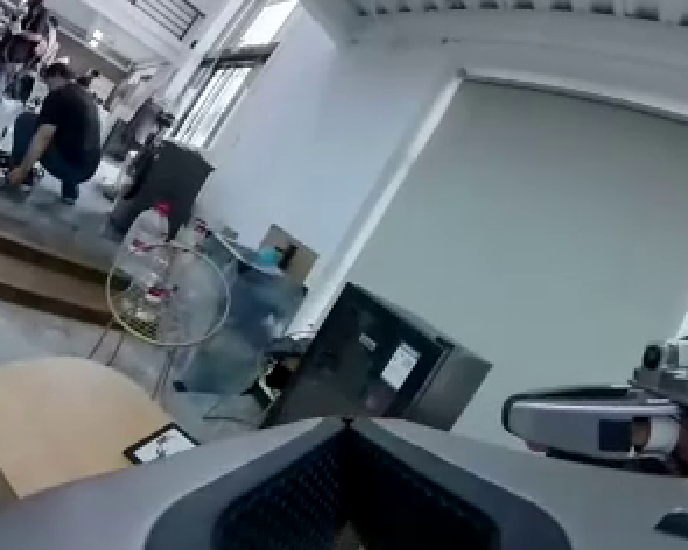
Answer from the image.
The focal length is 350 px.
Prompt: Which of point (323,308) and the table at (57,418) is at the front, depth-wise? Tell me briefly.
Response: The table at (57,418) sits closer.

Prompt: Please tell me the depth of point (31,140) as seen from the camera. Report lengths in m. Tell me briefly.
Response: Its depth is about 1.92 metres.

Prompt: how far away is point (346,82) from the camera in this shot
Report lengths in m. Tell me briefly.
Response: It's 2.53 metres away.

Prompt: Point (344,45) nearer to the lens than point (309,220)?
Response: no

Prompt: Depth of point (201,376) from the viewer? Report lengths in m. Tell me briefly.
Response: The depth is 1.86 metres.

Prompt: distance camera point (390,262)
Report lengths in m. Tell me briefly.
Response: 2.10 metres from the camera.

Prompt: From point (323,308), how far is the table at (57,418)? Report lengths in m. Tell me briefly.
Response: My estimate is 1.62 metres.

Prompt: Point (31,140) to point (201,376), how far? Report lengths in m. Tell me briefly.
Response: roughly 2.08 metres

